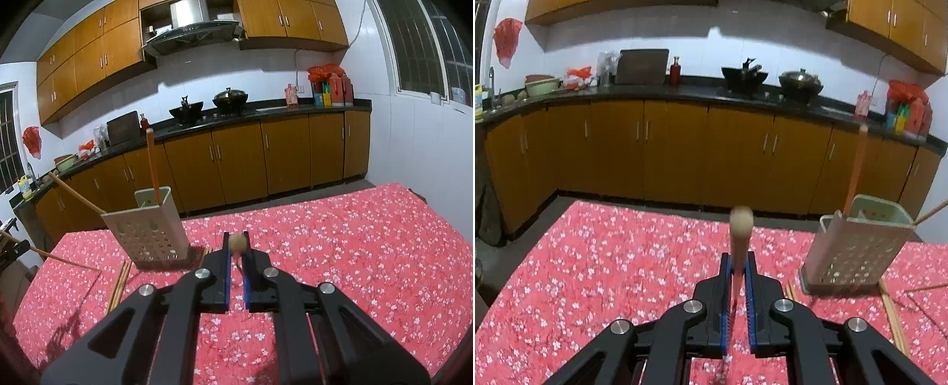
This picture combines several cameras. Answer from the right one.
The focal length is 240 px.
extra depth of the point at column 907, row 244 over the holder at column 850, row 254 = 16 cm
foreground pick, the desk at column 604, row 258 vs the point at column 888, row 88 = The desk at column 604, row 258
the holder at column 850, row 254 / the point at column 907, row 244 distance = 34 cm
closest to lens, the point at column 783, row 85 or the point at column 764, row 351 = The point at column 764, row 351
